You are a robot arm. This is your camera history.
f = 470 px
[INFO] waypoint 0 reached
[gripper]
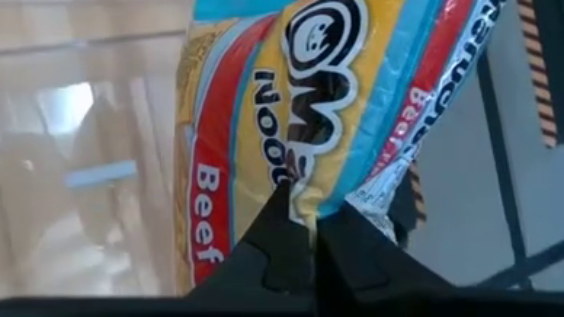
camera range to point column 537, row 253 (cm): 177.0
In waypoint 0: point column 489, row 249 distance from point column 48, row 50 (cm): 164.1
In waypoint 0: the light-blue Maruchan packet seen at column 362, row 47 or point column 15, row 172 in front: light-blue Maruchan packet seen at column 362, row 47
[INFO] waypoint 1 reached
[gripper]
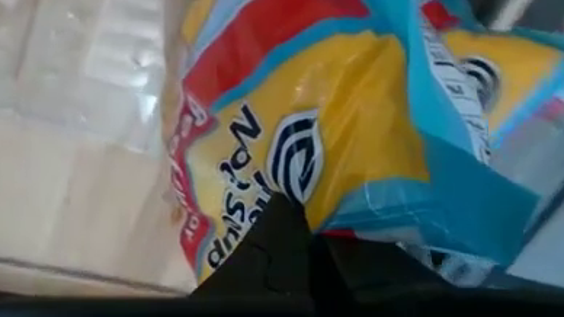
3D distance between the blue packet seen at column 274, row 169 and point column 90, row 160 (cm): 17.1
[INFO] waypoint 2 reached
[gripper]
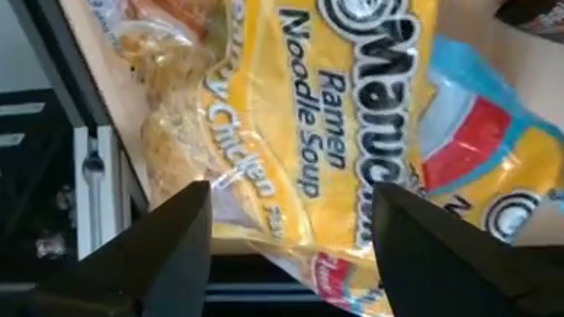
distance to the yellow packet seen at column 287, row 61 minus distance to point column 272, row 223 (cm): -4.2
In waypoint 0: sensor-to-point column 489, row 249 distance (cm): 164.1
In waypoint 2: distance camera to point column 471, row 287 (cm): 6.9
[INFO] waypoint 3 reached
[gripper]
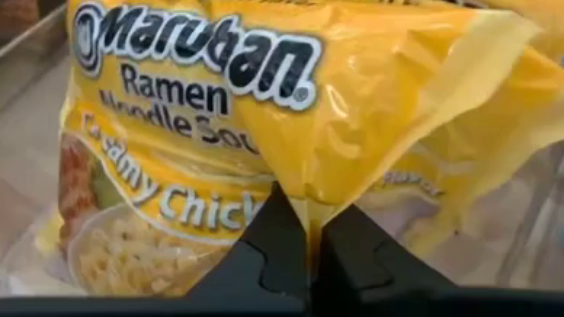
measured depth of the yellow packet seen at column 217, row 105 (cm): 10.7
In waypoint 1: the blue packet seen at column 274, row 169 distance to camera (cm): 10.0
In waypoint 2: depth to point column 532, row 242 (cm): 27.0
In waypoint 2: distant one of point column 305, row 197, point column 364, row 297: point column 364, row 297
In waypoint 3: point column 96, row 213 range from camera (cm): 13.1
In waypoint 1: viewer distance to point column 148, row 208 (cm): 26.5
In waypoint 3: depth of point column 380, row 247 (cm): 7.4
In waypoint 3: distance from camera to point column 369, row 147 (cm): 9.3
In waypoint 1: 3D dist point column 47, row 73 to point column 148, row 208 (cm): 9.4
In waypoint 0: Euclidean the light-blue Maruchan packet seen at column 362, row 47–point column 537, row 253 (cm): 193.8
